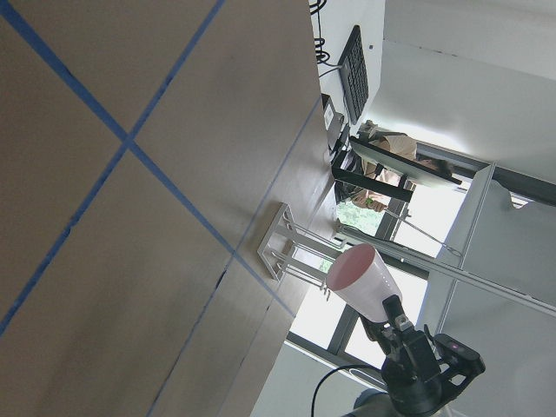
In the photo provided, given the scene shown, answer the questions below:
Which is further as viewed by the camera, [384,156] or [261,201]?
[384,156]

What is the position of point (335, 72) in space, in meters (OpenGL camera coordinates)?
(0.175, 0.424, -1.237)

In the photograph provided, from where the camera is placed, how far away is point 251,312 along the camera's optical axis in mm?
1004

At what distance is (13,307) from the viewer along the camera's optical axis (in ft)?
1.202

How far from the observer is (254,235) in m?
0.841

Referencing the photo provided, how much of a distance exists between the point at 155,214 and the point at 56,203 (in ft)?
0.490

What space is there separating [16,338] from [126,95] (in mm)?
255

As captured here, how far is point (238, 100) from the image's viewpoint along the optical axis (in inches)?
23.14

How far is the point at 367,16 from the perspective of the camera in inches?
51.68

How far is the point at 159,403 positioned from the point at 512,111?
2462 mm

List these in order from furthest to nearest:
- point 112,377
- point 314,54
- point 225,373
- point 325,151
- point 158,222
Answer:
point 325,151 > point 225,373 > point 314,54 > point 112,377 > point 158,222

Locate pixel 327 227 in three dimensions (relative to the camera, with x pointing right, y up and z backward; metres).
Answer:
(0.171, -0.057, -1.420)

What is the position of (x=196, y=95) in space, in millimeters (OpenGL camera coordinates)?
(-101, 142, -498)

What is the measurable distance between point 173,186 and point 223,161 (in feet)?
0.381

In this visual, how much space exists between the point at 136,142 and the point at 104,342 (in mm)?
261

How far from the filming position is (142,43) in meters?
0.392

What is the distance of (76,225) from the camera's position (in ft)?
1.310

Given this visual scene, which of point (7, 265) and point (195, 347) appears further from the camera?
point (195, 347)

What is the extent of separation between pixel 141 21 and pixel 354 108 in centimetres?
123.6

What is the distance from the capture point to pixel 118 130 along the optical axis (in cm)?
40.5

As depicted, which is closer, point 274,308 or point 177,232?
point 177,232

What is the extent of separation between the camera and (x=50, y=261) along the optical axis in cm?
38.7

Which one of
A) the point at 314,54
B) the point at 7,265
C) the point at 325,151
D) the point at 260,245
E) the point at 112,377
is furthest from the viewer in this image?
the point at 325,151
